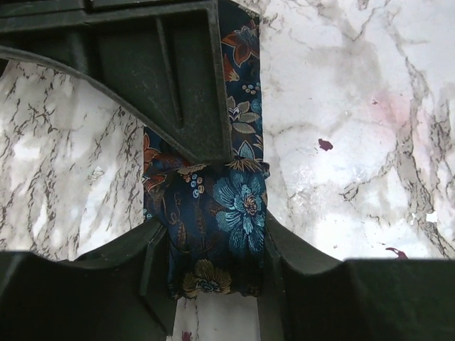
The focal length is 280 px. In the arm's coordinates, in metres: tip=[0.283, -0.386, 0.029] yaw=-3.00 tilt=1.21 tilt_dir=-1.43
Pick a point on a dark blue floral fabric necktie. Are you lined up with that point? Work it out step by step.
Dark blue floral fabric necktie: at (210, 206)
Going straight down, the gripper lands at: (217, 208)
Gap right in the image ~ -0.001 m
Gap up in the image ~ -0.009 m
Image right, in the arm's axes = (cos(yaw), sin(yaw)) = (cos(-3.00), sin(-3.00)) = (-0.990, -0.141)
Image up, in the arm's axes = (-sin(yaw), cos(yaw)) = (0.141, -0.990)
Move = gap right * image right + gap up * image up = -0.001 * (-0.990, -0.141) + (-0.009) * (0.141, -0.990) = (0.000, 0.009) m
Goal = tip + move = (0.283, -0.386) + (0.000, 0.009) = (0.283, -0.377) m
Length of the move = sqrt(0.000**2 + 0.009**2) = 0.009 m
Lined up (within 0.02 m)? 0.009 < 0.02, so yes
